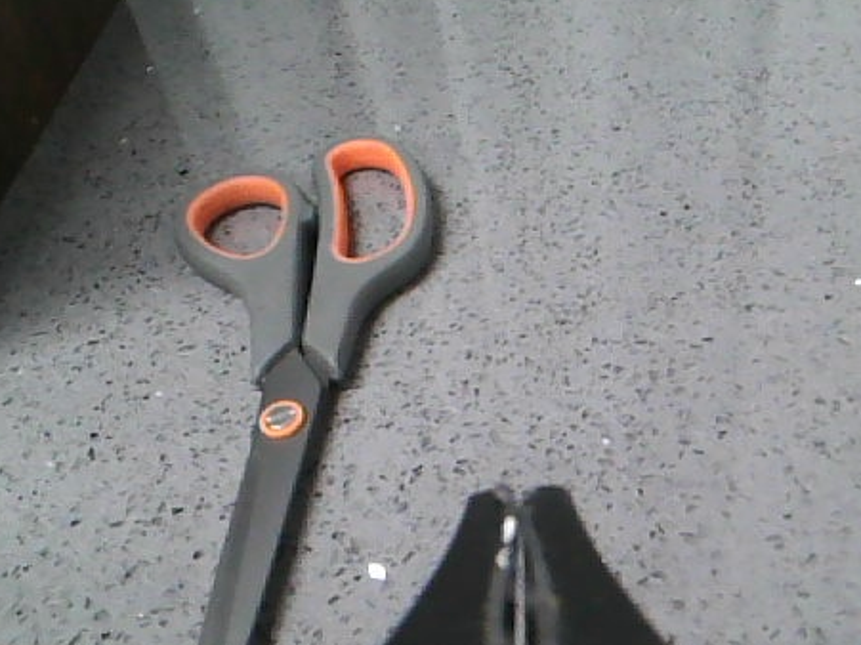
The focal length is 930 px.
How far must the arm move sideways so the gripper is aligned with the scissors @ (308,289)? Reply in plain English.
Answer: Best guess: 5.8 cm to the left.
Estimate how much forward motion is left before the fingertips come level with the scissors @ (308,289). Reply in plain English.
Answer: It's 15.1 cm.
